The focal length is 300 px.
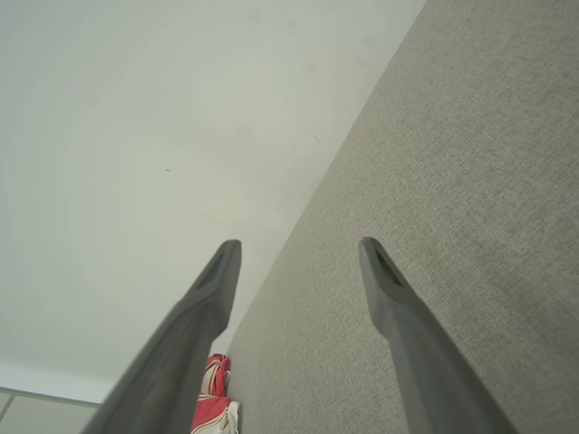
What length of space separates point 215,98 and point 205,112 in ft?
0.11

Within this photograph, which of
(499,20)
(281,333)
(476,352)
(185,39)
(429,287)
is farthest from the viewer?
(185,39)

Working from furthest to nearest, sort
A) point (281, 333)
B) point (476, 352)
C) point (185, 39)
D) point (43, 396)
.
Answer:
point (43, 396) → point (185, 39) → point (281, 333) → point (476, 352)

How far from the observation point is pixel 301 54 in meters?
0.52

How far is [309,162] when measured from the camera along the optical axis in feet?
2.04

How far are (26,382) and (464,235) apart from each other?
5.139 ft

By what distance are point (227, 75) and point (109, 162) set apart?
30.6cm

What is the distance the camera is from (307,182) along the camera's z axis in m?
0.65

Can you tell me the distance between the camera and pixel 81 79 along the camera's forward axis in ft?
1.80

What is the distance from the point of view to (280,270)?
452 mm

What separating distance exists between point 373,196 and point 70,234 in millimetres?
766

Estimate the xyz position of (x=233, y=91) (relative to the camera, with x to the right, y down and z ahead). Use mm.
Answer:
(-98, -223, 554)

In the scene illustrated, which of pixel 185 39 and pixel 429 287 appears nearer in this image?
pixel 429 287

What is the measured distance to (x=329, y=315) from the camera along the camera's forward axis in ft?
0.87

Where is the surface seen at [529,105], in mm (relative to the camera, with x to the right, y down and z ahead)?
(127, -60, 149)

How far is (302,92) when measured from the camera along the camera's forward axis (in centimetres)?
55.0

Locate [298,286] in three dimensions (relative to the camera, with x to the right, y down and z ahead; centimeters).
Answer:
(1.1, 8.4, 35.4)

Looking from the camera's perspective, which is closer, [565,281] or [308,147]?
[565,281]

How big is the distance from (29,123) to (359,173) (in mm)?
640

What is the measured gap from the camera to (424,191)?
201mm

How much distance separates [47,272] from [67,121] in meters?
0.45

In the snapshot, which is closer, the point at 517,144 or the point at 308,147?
the point at 517,144

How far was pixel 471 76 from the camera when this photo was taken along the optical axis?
0.648 ft
